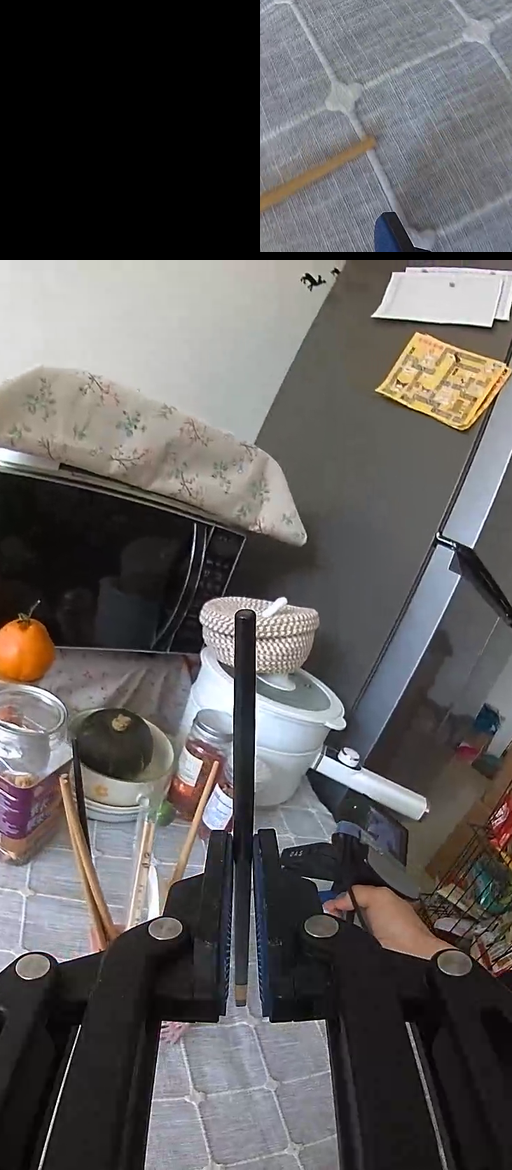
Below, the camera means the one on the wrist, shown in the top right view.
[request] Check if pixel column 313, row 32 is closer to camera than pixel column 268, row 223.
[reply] No.
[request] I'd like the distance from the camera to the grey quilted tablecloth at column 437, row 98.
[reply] Around 14.7 centimetres.
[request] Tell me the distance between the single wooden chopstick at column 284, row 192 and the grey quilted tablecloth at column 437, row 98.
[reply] Around 7.9 centimetres.
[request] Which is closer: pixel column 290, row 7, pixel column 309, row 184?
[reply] Pixel column 309, row 184.
